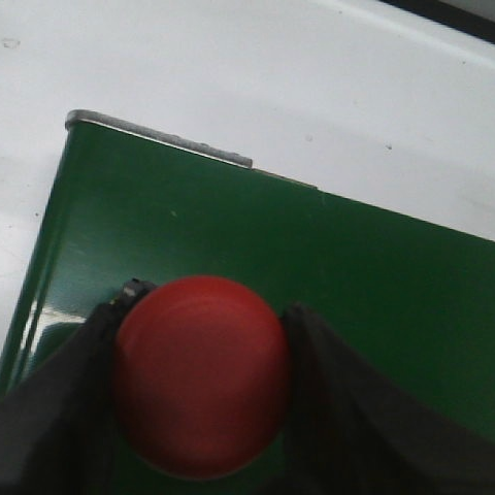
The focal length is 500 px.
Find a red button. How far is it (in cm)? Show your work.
Location: (200, 373)
Edge pixels: (113, 377), (289, 377)
Size in pixels = 289 - 113 = 176 px
Physical size ≈ 3.7 cm
Depth = focal length · physical size / size in pixels = 500 · 3.7 / 176 = 10.5 cm
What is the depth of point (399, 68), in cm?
34.4
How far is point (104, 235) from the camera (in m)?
0.202
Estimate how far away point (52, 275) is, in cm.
19.4
